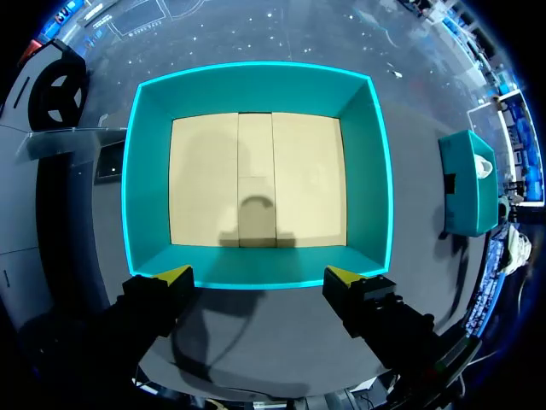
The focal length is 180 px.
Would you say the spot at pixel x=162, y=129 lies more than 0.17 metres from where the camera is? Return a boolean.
true
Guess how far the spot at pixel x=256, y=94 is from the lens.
0.266 metres
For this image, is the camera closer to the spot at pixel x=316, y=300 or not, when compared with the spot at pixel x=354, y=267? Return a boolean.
false
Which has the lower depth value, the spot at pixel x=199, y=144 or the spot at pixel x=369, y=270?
the spot at pixel x=369, y=270
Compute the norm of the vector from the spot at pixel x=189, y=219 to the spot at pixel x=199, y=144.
0.147 metres
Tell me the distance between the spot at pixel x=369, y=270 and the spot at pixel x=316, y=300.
0.182 metres
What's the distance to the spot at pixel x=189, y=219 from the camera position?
0.326 metres
